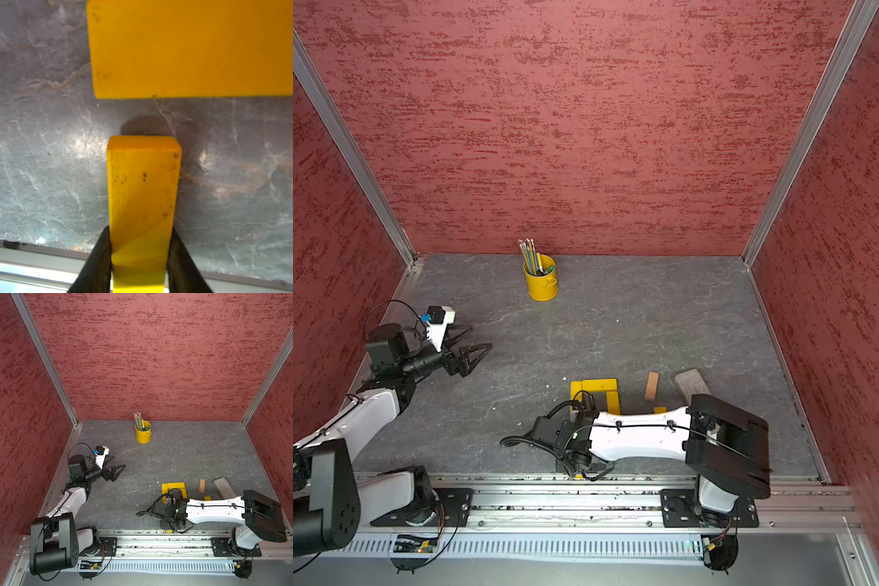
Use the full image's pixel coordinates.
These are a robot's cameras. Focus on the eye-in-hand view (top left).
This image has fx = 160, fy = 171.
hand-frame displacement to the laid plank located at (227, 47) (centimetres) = 2.9 right, 9.0 up, 0.2 back
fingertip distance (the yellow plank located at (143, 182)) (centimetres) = 4.3
